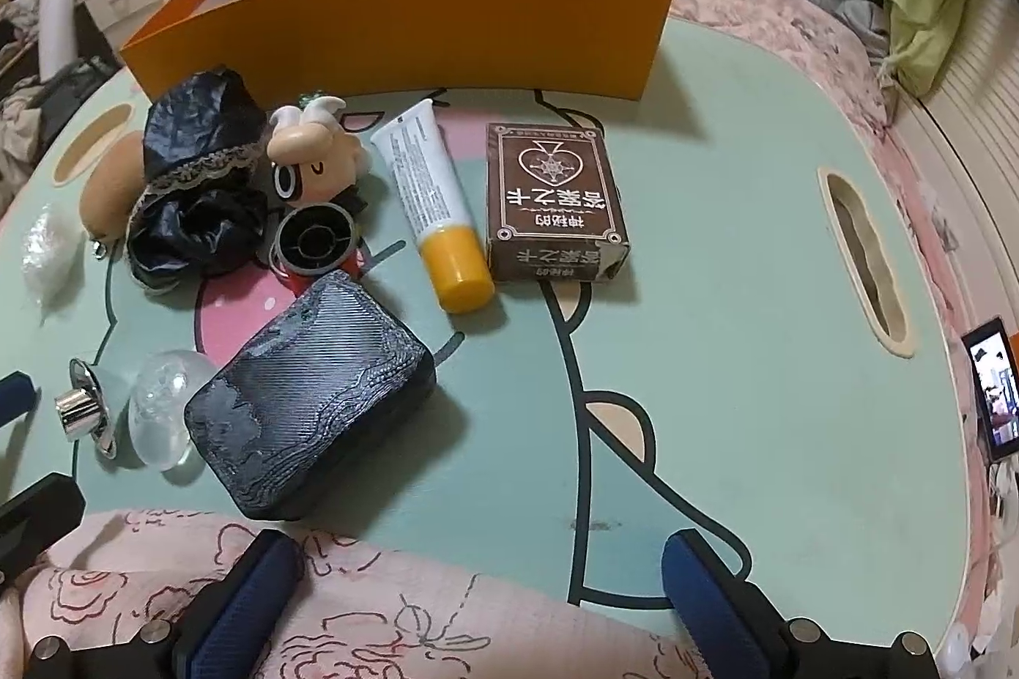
Kindly provide the distance between the yellow cap at pixel (460, 272) and the dark case at pixel (314, 401).
[a] 5 centimeters
[b] 3 centimeters
Answer: [a] 5 centimeters
distance from camera to the orange box at pixel (406, 34)?
[a] 13 centimeters
[b] 19 centimeters
[c] 9 centimeters
Answer: [a] 13 centimeters
Give the depth of the dark case at pixel (314, 401) relative to the camera.
[a] 3 centimeters
[b] 5 centimeters
[c] 10 centimeters
[d] 1 centimeter
Answer: [c] 10 centimeters
Estimate the distance from the camera to the brown card box at pixel (556, 203).
[a] 18 centimeters
[b] 5 centimeters
[c] 8 centimeters
[d] 12 centimeters
Answer: [d] 12 centimeters
